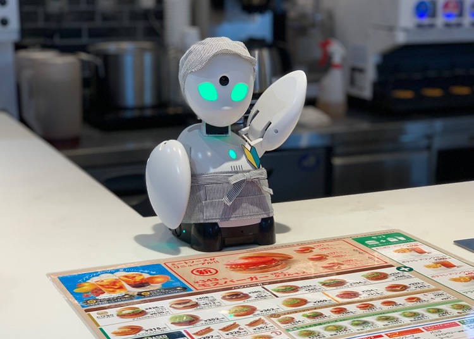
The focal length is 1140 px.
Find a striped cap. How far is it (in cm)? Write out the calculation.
Location: (208, 52)
Edge pixels: (179, 65), (244, 45)
Size in pixels = √((244 − 179)² + (65 − 45)²) = 68 px
True size ≈ 8.1 cm
Distance = focal length × true size / size in pixels = 1140 × 8.1 / 68 = 135.8 cm
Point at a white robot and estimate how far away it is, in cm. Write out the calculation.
Location: (220, 157)
Edge pixels: (201, 250), (243, 45)
Size in pixels = √((243 − 201)² + (250 − 45)²) = 209 px
True size ≈ 25.3 cm
Distance = focal length × true size / size in pixels = 1140 × 25.3 / 209 = 138.0 cm
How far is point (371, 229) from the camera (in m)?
1.482
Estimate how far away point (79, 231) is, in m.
1.477
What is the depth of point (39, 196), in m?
1.655
